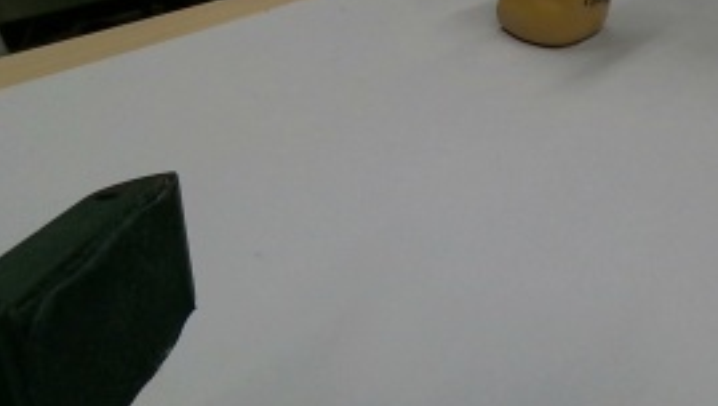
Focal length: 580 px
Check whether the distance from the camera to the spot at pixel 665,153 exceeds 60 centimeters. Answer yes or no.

no

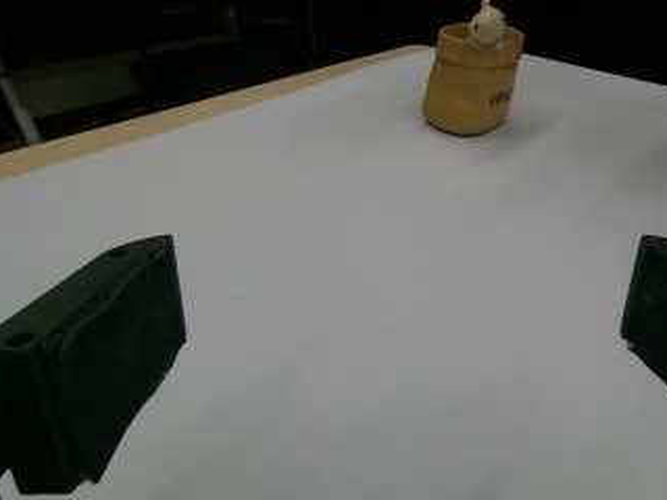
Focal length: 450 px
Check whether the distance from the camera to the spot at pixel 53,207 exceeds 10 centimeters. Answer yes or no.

yes

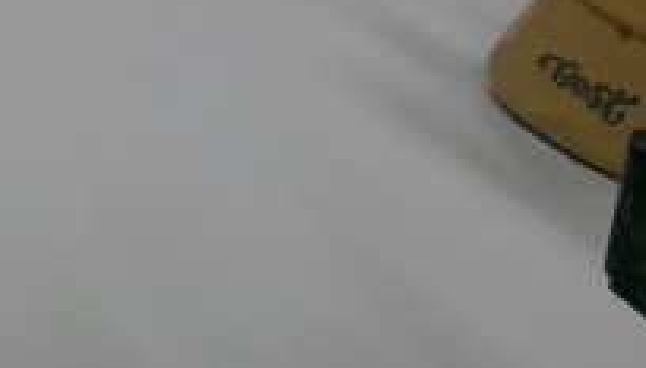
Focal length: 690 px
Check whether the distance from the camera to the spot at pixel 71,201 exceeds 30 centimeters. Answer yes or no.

no

